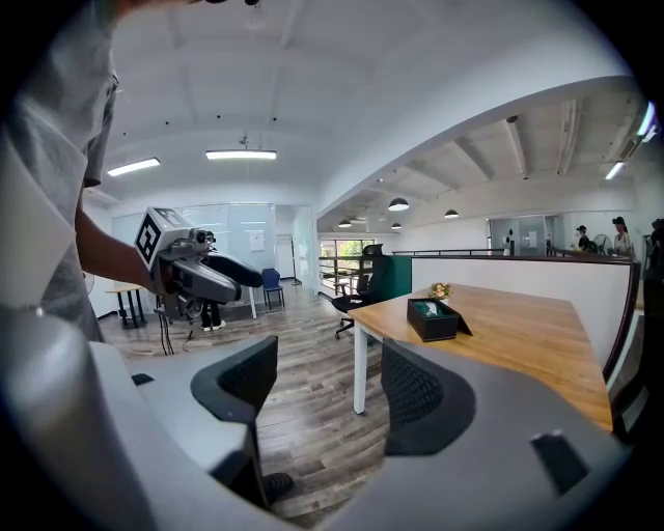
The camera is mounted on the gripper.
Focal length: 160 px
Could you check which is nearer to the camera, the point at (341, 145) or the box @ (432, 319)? the box @ (432, 319)
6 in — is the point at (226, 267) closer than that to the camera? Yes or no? no
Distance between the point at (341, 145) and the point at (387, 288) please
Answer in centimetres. 280.1 cm
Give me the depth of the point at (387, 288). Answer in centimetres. 194.5 cm
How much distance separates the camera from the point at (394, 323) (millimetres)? 630 mm
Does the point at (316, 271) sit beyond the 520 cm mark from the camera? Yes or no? no
